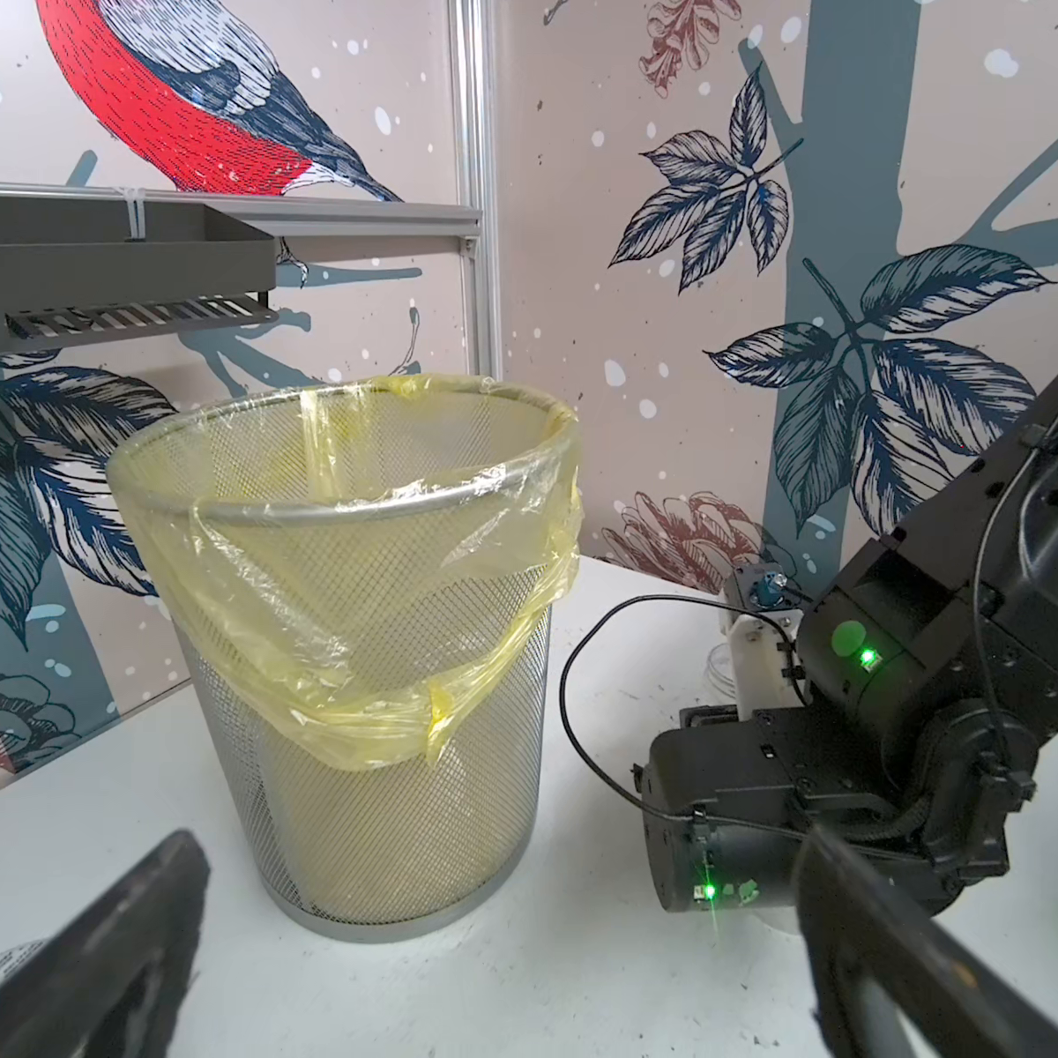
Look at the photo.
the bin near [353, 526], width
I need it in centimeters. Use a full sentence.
The physical width of the bin near [353, 526] comes out to 21.6 cm.
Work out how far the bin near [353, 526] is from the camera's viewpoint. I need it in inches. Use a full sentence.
Measured from the camera, the bin near [353, 526] is 9.6 in away.
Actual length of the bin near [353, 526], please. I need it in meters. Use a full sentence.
The longest measurement of the bin near [353, 526] is around 0.354 m.
